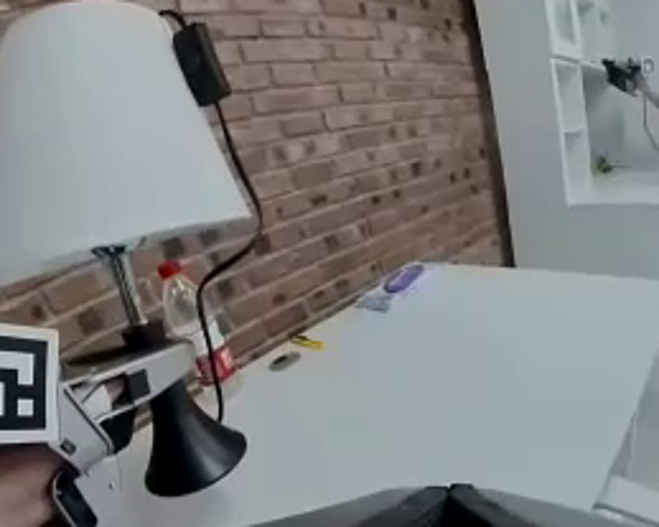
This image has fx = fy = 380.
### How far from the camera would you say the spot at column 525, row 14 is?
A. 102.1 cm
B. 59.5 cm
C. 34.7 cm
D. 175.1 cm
A

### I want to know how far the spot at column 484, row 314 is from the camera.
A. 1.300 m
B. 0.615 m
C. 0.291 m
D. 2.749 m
B

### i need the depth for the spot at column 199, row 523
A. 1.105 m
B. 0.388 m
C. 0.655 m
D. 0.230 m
B

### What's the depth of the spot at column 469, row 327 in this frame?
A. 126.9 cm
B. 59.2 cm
B

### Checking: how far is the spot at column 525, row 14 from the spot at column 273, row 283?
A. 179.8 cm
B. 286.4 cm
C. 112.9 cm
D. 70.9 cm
C

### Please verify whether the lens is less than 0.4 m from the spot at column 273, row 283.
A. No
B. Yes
A

